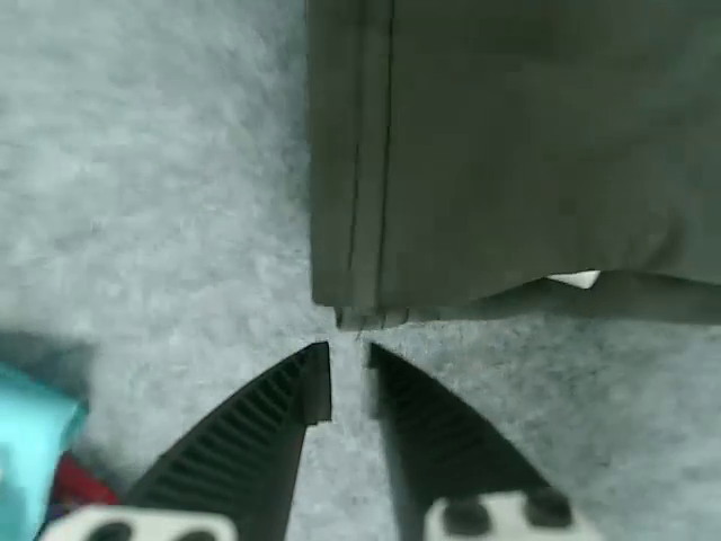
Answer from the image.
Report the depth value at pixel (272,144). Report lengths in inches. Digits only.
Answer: 5.3
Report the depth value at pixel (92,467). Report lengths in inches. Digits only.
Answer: 7.0
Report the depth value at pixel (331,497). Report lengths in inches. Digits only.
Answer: 7.4
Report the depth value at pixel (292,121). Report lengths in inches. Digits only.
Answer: 5.2
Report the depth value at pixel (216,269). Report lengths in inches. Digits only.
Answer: 5.8
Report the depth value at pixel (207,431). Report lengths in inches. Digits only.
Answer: 3.8
